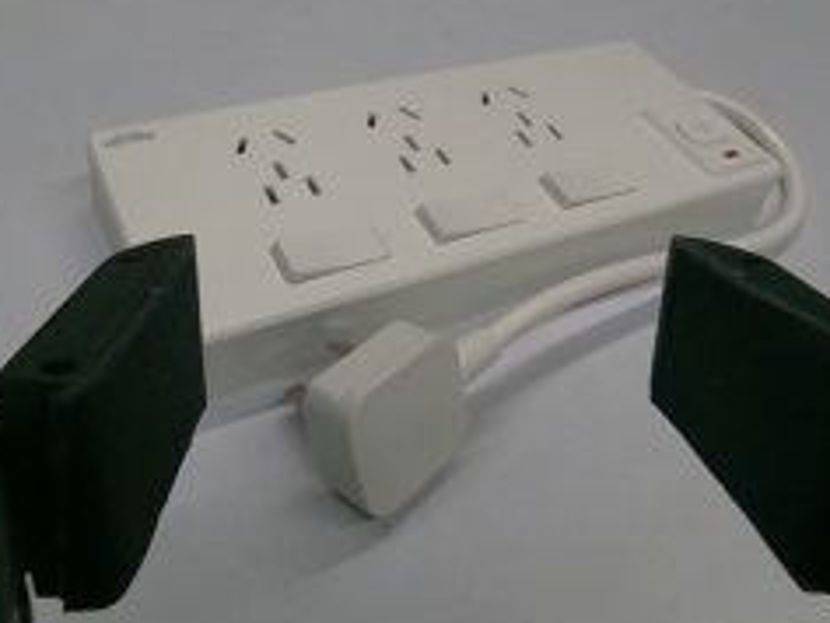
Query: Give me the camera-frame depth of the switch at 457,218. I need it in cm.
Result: The depth is 21.7 cm.
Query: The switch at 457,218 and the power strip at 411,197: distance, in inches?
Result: They're about 0.6 in apart.
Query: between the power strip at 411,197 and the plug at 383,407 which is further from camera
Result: I'd go with the power strip.
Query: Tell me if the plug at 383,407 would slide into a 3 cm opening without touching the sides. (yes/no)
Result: No.
